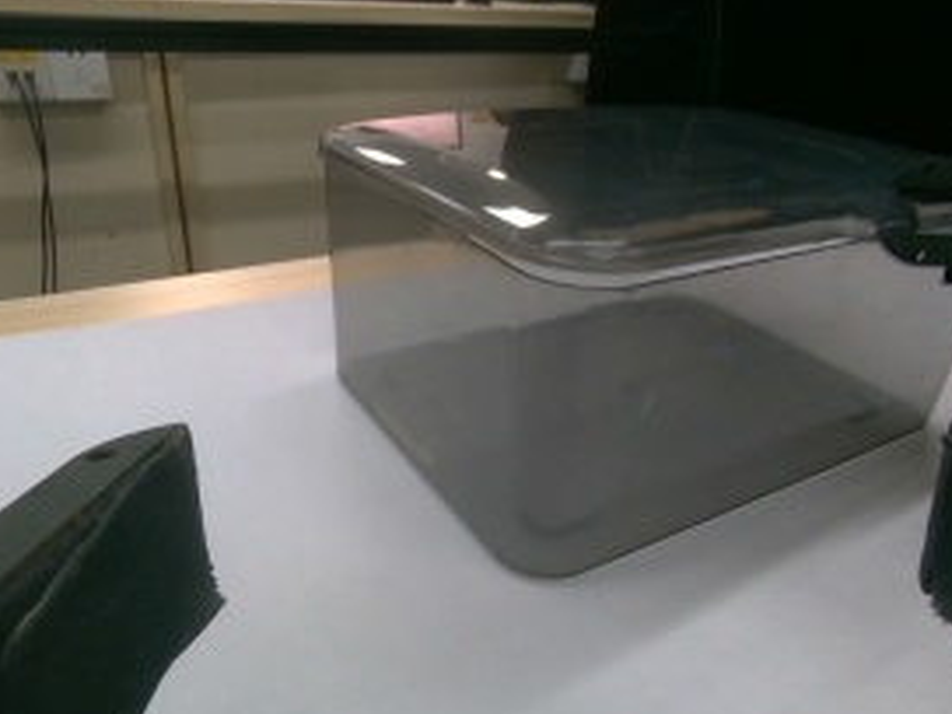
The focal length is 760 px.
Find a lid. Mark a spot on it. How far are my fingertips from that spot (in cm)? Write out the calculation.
Where the fingertips would meet: at (552, 454), depth ≈ 11.4 cm
Lid: at (614, 197), depth ≈ 22.9 cm
Forward = object depth - fingertip depth = 22.9 - 11.4 = 11.5 cm
Right of the fingertips ≈ 2.9 cm
Down from the fingertips ≈ -7.0 cm
Distance = sqrt(forward^2 + right^2 + down^2) = sqrt(11.5^2 + 2.9^2 + (-7.0)^2) = 13.8 cm
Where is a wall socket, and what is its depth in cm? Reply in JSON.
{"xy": [71, 75], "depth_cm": 118.3}
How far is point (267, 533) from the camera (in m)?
0.248
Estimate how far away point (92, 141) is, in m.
1.261
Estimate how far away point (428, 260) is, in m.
0.233
